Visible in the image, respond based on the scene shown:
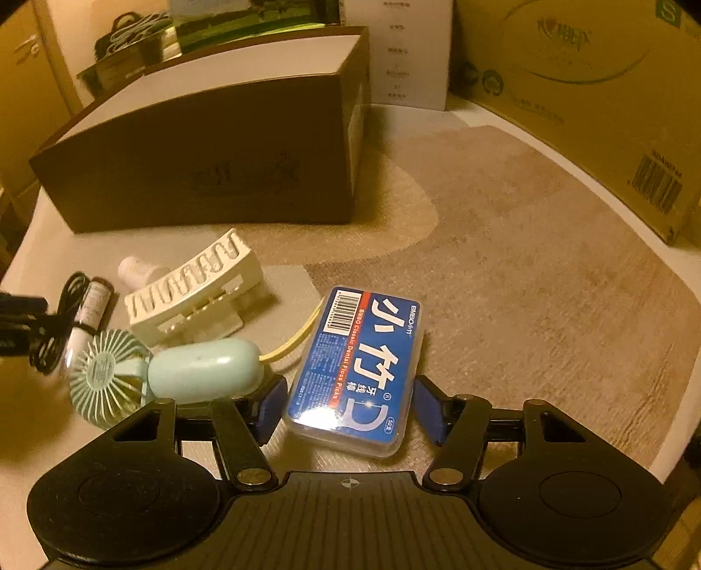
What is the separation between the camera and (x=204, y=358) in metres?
0.161

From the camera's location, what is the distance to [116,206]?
248 mm

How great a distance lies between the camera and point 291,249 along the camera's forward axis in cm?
23.9

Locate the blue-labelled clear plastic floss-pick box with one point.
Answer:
[357,373]

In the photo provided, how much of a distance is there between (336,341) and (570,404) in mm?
145

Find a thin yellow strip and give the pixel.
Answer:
(292,342)

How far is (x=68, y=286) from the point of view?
0.208 meters

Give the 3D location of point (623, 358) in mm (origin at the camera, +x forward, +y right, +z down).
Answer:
(166, 191, 38)

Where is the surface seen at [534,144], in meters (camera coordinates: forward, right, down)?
(0.325, 0.231, -0.198)

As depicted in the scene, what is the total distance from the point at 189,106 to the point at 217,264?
0.110m

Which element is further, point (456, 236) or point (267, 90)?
point (456, 236)

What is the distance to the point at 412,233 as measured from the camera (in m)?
0.242

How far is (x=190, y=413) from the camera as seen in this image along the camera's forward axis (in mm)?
84

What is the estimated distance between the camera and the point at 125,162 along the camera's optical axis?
8.02 inches

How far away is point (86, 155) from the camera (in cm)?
19.4

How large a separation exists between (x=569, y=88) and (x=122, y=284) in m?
0.502

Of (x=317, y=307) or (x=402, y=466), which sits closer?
(x=402, y=466)

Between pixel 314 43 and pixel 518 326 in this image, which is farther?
pixel 314 43

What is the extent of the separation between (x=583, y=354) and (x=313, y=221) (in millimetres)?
220
